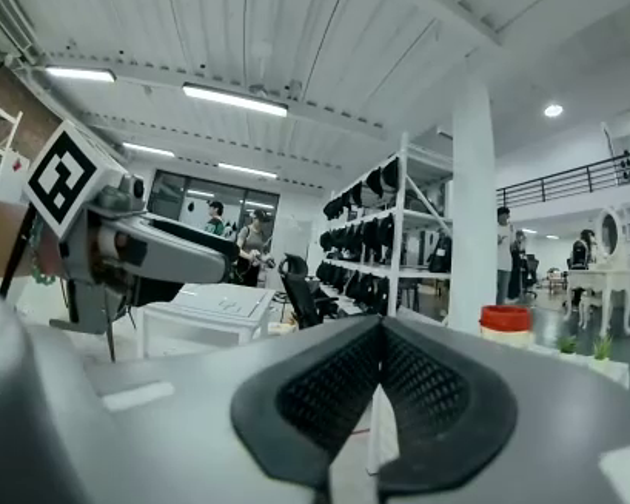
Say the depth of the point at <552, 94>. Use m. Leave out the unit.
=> 2.839
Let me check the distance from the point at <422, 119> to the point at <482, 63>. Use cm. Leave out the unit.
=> 93.3
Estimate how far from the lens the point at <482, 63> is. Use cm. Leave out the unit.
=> 110.5
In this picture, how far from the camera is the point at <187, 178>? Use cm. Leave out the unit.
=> 524.2
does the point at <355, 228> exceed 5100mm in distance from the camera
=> No
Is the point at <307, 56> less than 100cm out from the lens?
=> No
